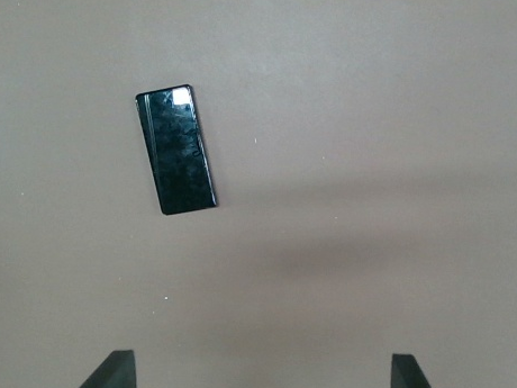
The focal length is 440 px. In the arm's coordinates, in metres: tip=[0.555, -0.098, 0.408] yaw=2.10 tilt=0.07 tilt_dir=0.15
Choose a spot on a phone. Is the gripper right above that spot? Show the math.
Phone: at (166, 110)
Going straight down, the gripper lands at: (292, 194)
Error right in the image ≈ -0.157 m
Error up in the image ≈ 0.109 m
Image right, in the arm's axes = (cos(yaw), sin(yaw)) = (cos(2.10), sin(2.10)) = (-0.505, 0.863)
Image up, in the arm's axes = (-sin(yaw), cos(yaw)) = (-0.863, -0.505)
Move = error right × image right + error up × image up = -0.157 × (-0.505, 0.863) + 0.109 × (-0.863, -0.505) = (-0.015, -0.191) m
New position = tip + move = (0.555, -0.098) + (-0.015, -0.191) = (0.540, -0.289) m
Distance to move = √((-0.015)² + (-0.191)²) = 0.192 m
Lined up (within 0.02 m)? 0.192 ≥ 0.02, so no
